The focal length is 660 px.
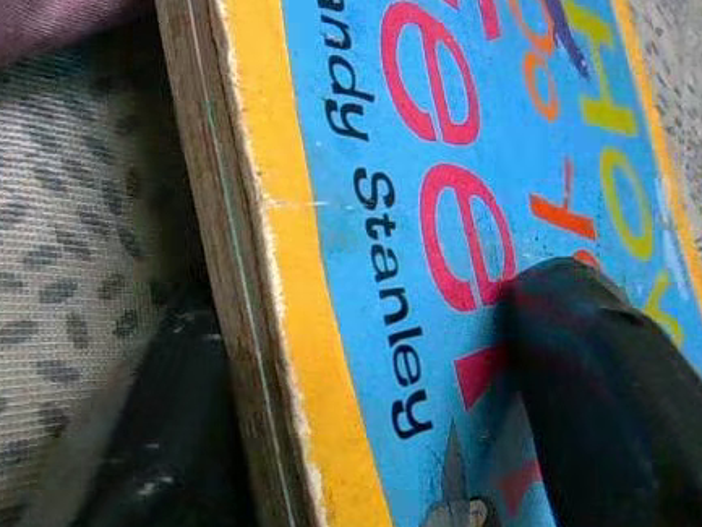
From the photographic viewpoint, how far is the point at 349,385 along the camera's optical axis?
7.6cm

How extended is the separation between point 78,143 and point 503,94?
8.0 centimetres

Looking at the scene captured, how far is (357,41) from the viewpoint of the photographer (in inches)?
3.82

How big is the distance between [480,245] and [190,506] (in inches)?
2.42

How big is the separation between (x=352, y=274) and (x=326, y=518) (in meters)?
0.03

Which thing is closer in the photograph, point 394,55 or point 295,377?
point 295,377

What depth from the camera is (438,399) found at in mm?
88

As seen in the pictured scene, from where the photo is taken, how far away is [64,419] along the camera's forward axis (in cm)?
8.4

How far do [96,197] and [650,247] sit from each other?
145 millimetres

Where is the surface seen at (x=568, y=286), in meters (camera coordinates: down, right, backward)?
(0.003, 0.031, -0.095)

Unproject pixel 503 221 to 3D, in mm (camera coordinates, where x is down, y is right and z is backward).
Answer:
(-7, 27, -115)

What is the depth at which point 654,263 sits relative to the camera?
6.98 inches

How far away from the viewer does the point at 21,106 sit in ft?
0.30

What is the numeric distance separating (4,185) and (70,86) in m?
0.02

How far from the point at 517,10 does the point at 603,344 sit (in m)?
0.10

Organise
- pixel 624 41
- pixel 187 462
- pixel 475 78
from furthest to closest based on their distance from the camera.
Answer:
pixel 624 41 > pixel 475 78 > pixel 187 462

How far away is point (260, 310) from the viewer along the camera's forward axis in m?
0.07

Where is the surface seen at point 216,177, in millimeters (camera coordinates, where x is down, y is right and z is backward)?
(-10, -16, -77)

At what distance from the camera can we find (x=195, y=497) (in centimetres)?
6.6

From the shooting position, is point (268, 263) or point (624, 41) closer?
point (268, 263)

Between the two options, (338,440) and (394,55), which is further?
(394,55)

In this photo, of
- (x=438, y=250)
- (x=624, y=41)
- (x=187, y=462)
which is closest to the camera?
(x=187, y=462)

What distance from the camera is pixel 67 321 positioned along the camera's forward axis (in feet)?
0.29
